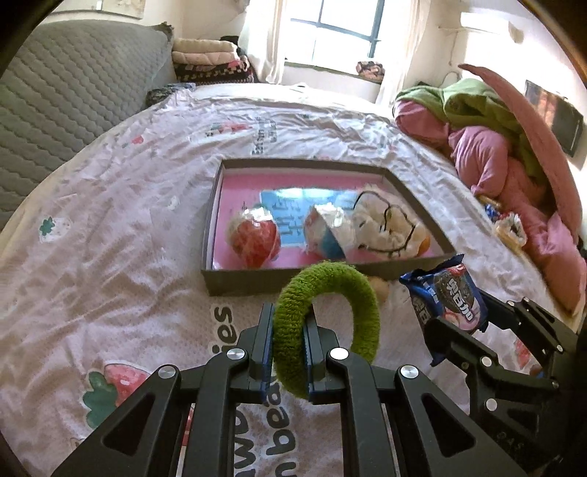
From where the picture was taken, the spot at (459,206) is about 40 cm away.
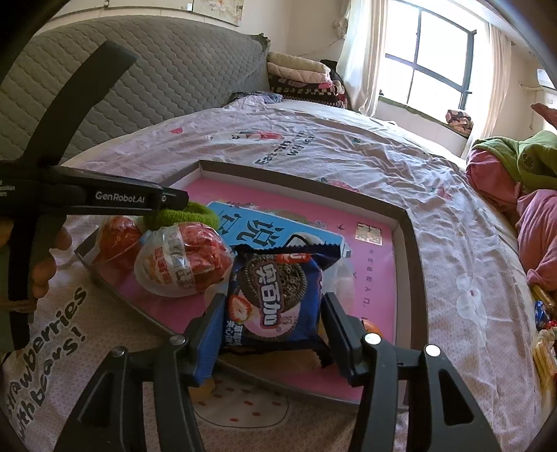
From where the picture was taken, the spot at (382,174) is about 39 cm away.
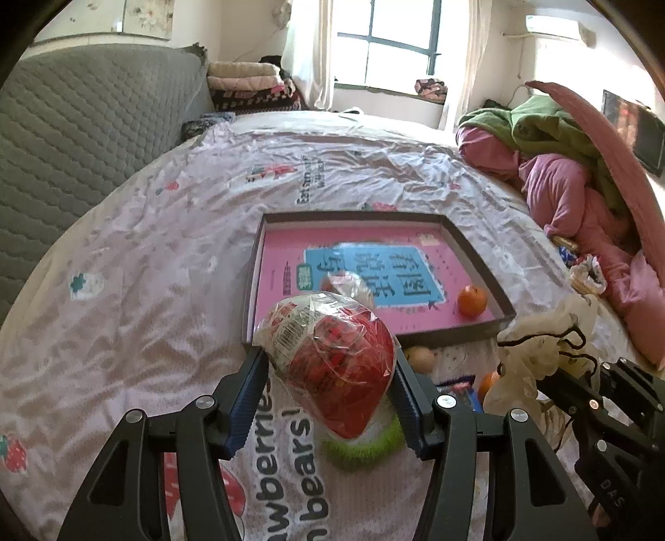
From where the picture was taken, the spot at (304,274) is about 32 cm away.
